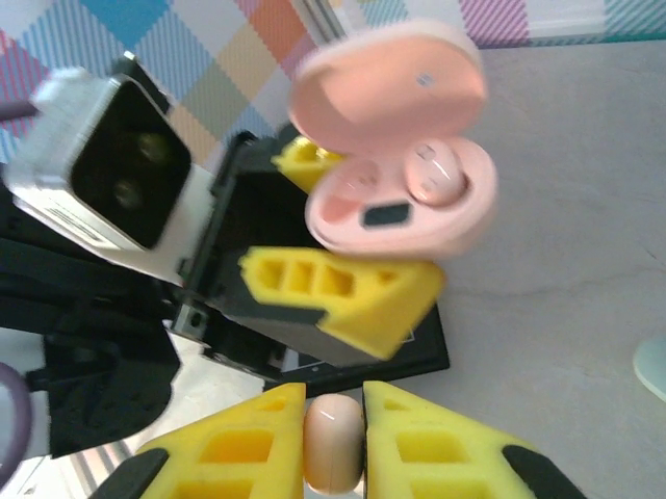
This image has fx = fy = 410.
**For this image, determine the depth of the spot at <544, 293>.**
I'd estimate 36.1 centimetres.

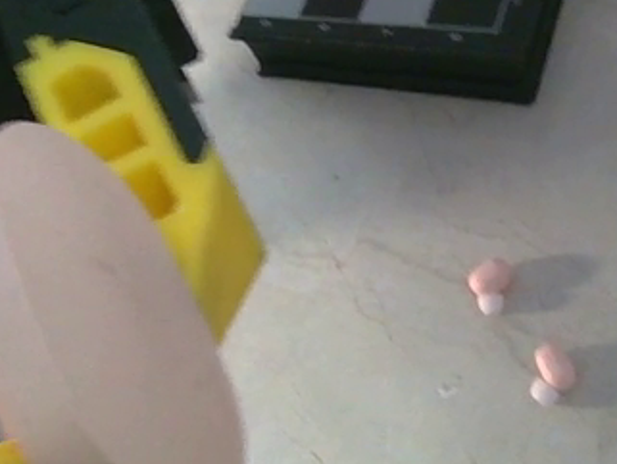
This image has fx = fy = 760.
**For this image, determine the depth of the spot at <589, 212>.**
I'd estimate 36.5 centimetres.

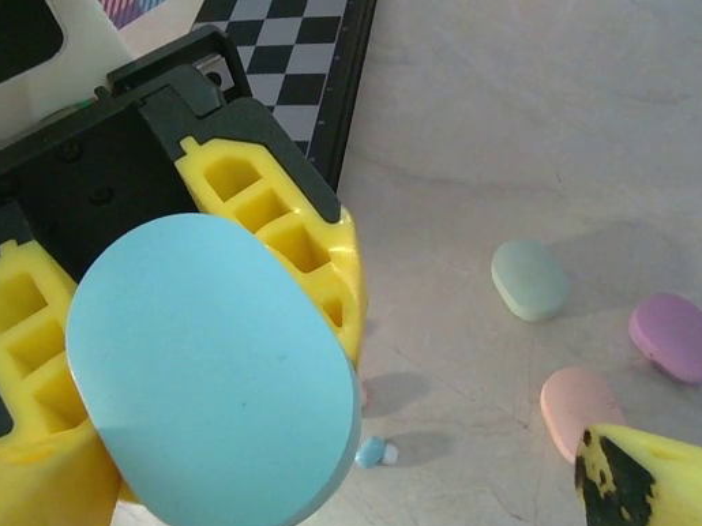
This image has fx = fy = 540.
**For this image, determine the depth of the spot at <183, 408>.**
I'd estimate 8.4 centimetres.

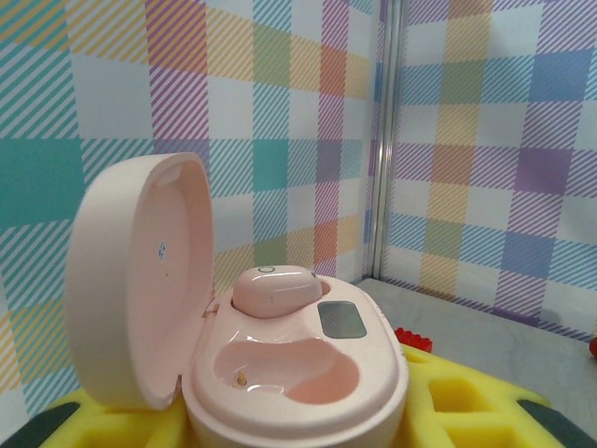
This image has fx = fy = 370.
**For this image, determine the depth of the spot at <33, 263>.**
I'd estimate 38.7 centimetres.

